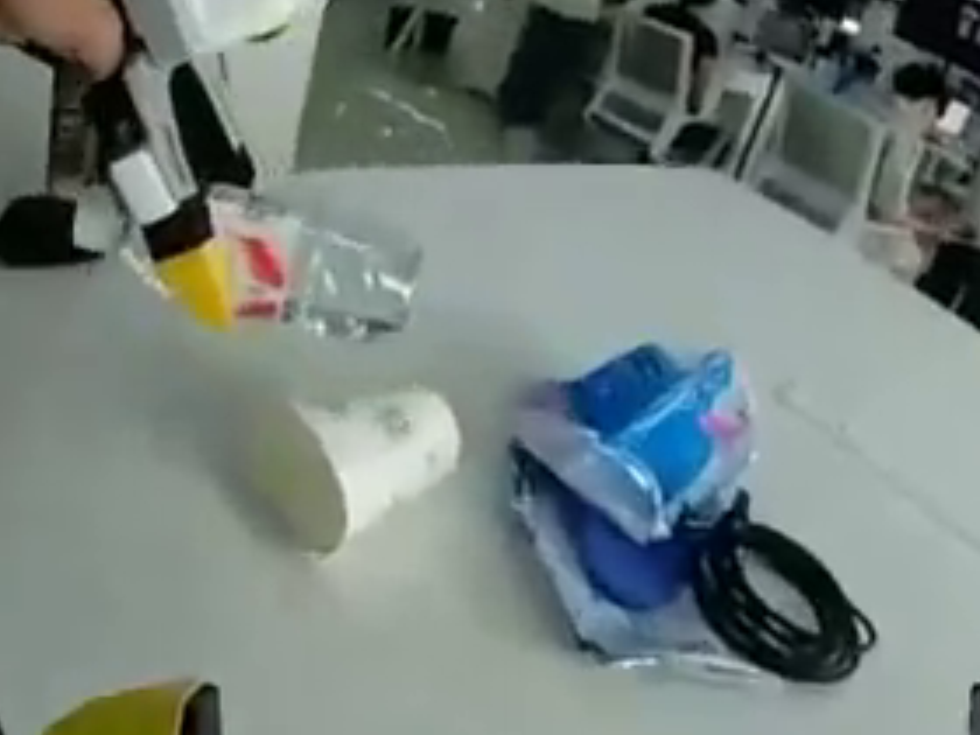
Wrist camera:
Does the white paper cup measure more than 80 mm in width? -> No.
Should the white paper cup be moved right or left so that it lands in the horizontal middle of the photo? -> right
